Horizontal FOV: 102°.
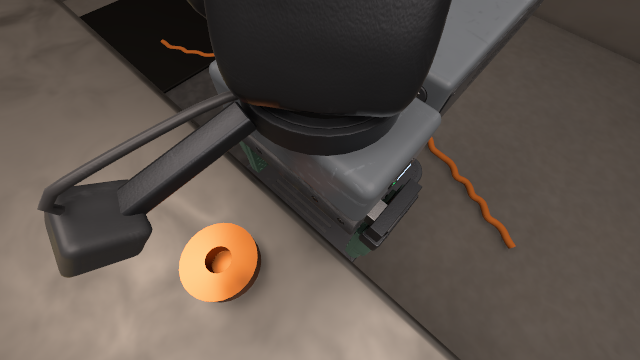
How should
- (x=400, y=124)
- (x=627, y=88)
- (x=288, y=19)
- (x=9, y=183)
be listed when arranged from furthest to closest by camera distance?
(x=627, y=88), (x=9, y=183), (x=400, y=124), (x=288, y=19)

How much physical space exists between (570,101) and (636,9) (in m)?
0.665

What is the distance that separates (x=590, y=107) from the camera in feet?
4.563

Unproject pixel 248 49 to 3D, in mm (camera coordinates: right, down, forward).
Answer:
(-19, -34, 68)

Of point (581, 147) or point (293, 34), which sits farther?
point (581, 147)

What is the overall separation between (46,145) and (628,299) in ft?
5.390

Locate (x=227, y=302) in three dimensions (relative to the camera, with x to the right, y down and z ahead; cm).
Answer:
(-7.1, 9.5, 20.1)

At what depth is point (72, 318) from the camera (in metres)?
0.192

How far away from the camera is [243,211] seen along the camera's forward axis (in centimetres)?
23.4

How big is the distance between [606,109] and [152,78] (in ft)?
7.833

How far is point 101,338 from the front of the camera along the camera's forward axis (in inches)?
7.35

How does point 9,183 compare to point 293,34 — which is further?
point 9,183

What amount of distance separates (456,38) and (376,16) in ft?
0.589

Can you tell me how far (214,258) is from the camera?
212 mm

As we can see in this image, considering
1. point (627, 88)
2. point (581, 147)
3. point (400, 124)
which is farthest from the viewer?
point (627, 88)

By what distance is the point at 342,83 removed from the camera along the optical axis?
0.073m

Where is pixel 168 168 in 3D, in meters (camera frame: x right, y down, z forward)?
(-0.052, -0.004, 0.090)

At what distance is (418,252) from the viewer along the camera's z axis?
1.003m

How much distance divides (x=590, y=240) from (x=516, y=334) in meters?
0.536

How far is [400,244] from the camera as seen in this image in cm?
101.4

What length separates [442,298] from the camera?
3.060 feet

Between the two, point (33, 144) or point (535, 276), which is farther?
point (535, 276)

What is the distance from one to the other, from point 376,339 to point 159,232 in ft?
0.644
